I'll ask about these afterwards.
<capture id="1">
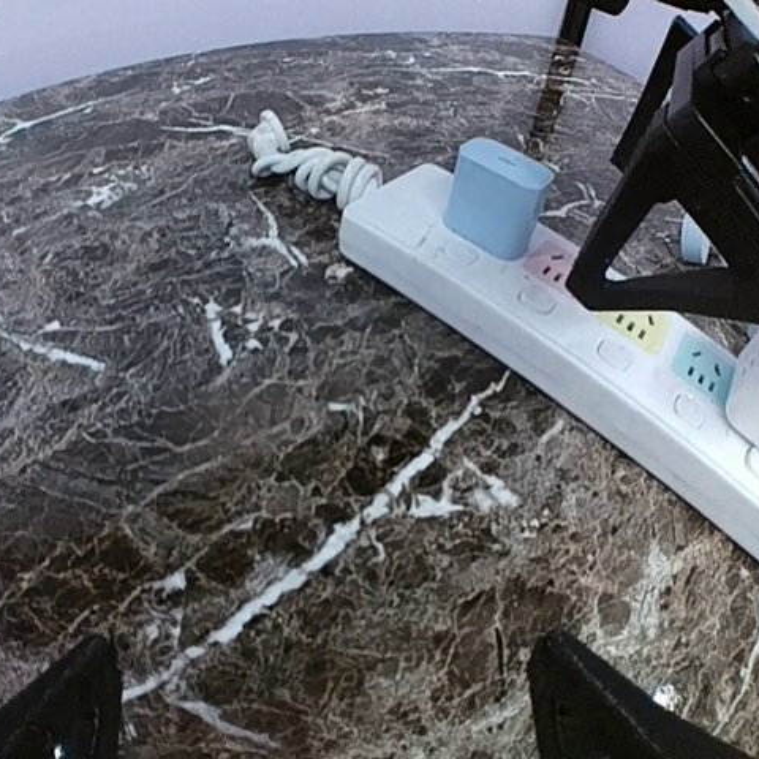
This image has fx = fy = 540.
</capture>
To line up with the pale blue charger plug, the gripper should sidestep right.
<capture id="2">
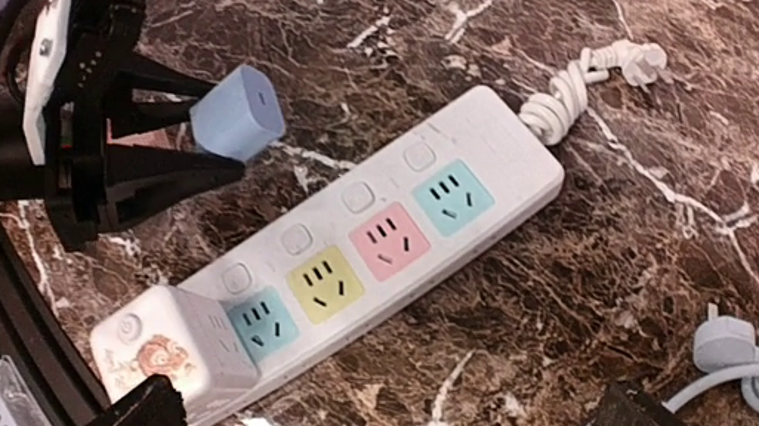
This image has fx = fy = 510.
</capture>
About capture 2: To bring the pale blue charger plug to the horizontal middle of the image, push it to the right.
